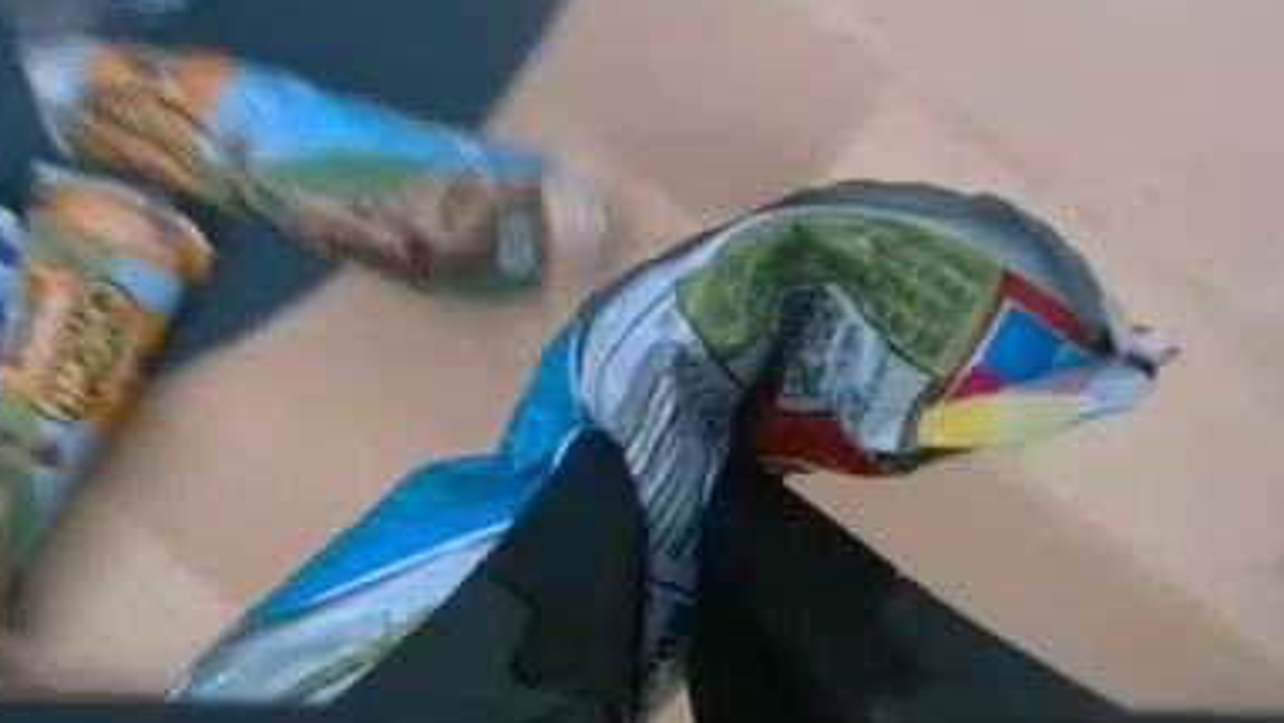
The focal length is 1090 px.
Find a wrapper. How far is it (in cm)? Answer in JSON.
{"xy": [394, 193], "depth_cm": 22.3}
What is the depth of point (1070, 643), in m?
0.215
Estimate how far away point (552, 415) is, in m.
0.107
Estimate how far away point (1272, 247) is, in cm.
20.4
